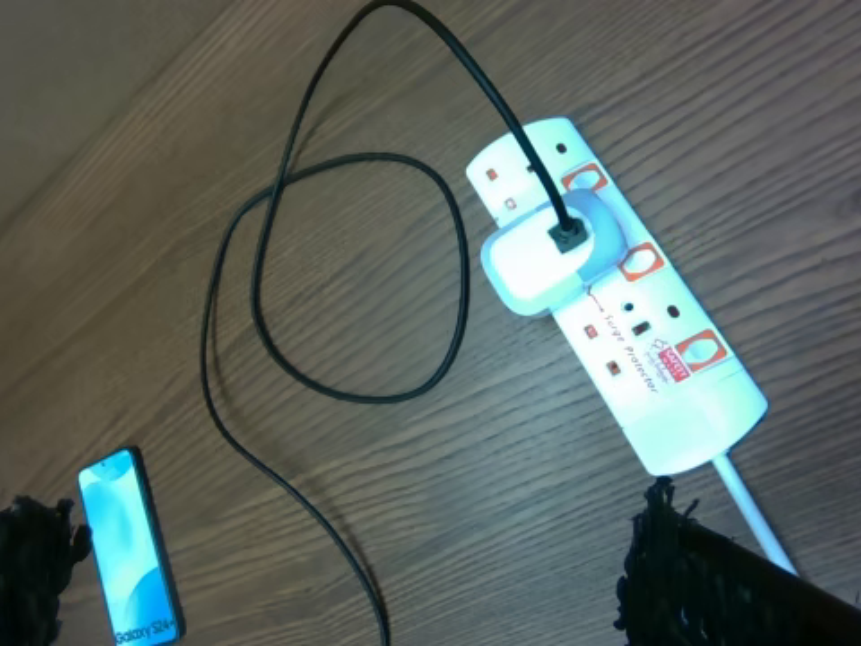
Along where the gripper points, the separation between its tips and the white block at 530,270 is 211mm.
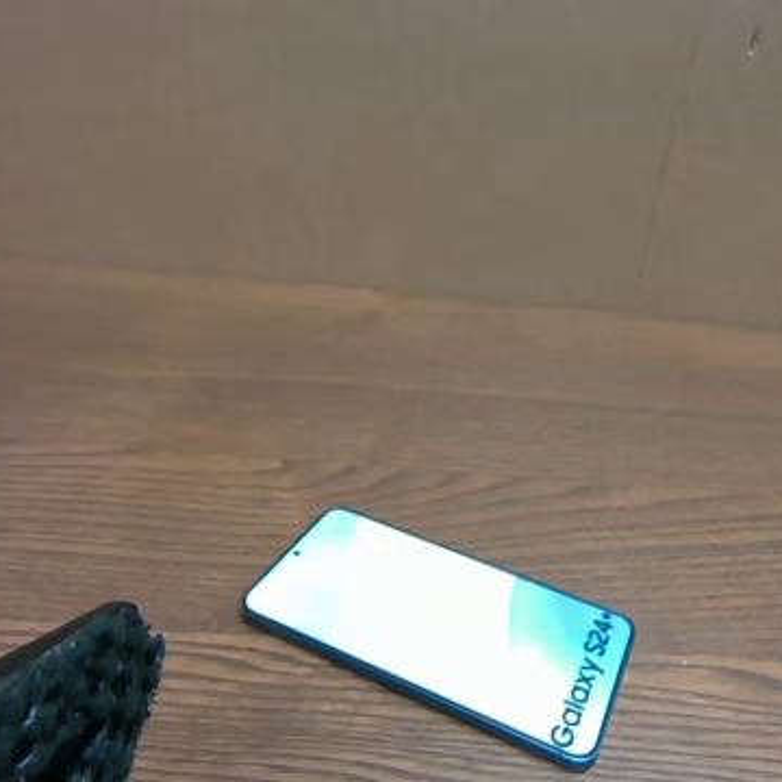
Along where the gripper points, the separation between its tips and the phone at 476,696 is 121mm.
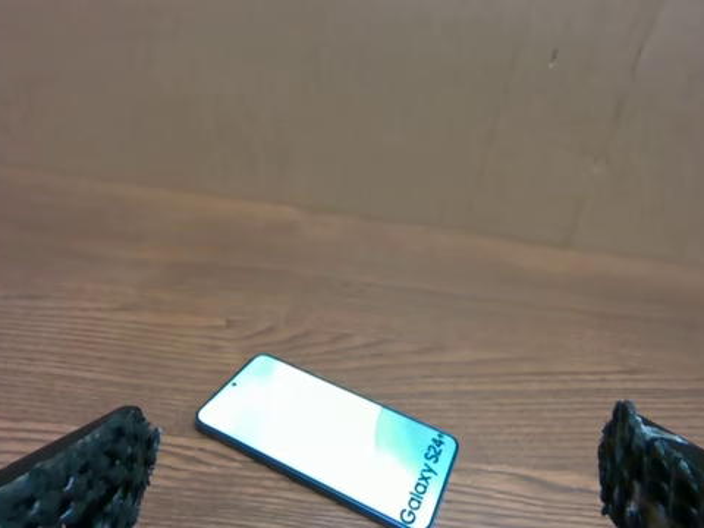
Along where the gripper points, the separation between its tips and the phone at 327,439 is 147mm.
